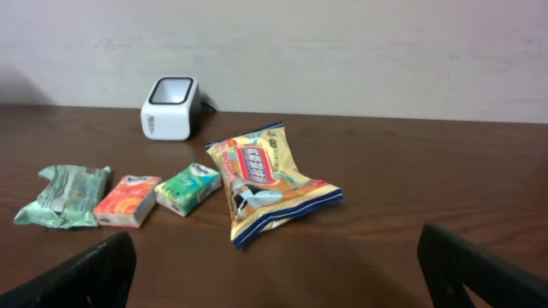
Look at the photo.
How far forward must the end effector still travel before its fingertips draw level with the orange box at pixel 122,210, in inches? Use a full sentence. The forward offset of the orange box at pixel 122,210 from the gripper's fingertips along the tool axis is 7.3 inches.
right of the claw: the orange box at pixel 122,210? no
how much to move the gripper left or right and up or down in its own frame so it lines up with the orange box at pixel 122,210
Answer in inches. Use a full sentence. In the end effector's frame, pointing the fingers straight at the orange box at pixel 122,210 calls for a shift of 6.7 inches to the left and 4.7 inches down.
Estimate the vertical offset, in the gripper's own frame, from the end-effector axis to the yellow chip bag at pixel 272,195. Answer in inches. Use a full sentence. The up/down move of the end effector in its own frame that lines it up with the yellow chip bag at pixel 272,195 is 3.6 inches down.
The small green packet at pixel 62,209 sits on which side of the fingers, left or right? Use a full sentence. The small green packet at pixel 62,209 lies to the gripper's left.
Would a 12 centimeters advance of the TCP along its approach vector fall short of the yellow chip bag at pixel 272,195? yes
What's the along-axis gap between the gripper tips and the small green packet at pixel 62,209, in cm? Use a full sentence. The approach-axis offset between the TCP and the small green packet at pixel 62,209 is 18.0 centimeters.
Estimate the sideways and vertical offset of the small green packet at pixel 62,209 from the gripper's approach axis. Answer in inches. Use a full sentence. The sideways and vertical offset from the gripper's axis to the small green packet at pixel 62,209 is 9.3 inches to the left and 4.5 inches down.
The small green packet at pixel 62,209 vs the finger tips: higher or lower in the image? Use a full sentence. The small green packet at pixel 62,209 is higher in the image.
